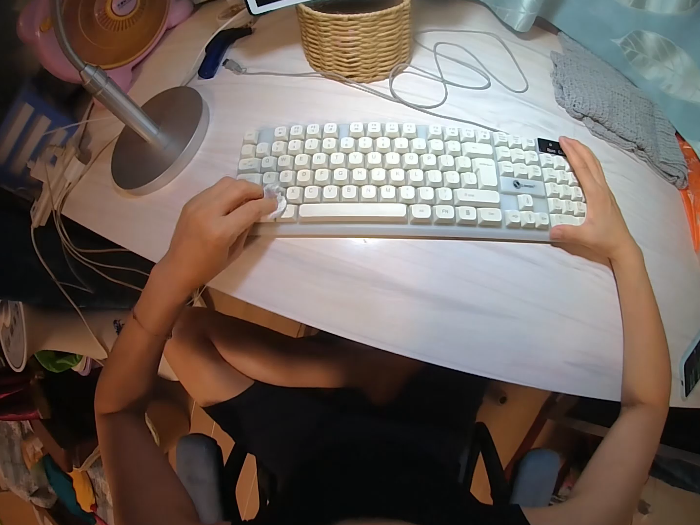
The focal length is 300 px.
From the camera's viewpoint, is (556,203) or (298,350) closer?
(556,203)

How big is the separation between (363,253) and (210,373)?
35.9 cm

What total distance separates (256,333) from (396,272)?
0.943 ft

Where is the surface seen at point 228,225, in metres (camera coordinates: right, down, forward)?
(-0.101, -0.031, 0.234)

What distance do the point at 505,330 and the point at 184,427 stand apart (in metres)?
1.29

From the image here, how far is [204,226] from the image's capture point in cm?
22.7

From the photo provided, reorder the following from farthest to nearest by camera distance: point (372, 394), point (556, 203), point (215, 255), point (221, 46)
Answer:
point (372, 394), point (221, 46), point (556, 203), point (215, 255)

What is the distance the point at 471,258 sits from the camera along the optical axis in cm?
28.3

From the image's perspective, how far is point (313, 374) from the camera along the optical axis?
0.49 meters

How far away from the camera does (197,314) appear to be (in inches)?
17.50

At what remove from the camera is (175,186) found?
1.076 ft

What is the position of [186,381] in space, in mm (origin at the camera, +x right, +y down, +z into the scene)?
(-291, 209, 443)

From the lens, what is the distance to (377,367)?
0.51m

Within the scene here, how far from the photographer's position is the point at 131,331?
0.791ft

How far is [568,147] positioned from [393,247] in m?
0.24

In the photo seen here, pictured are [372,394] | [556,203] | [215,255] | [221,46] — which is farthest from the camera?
[372,394]

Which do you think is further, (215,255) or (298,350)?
(298,350)

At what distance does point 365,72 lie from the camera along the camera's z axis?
324 millimetres

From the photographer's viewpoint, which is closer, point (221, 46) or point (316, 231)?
point (316, 231)

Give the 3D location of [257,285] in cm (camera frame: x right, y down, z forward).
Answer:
(-9.6, 2.4, 29.9)

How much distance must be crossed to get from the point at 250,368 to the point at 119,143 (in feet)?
1.43

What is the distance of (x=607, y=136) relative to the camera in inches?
11.78

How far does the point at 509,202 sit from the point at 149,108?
1.728 feet
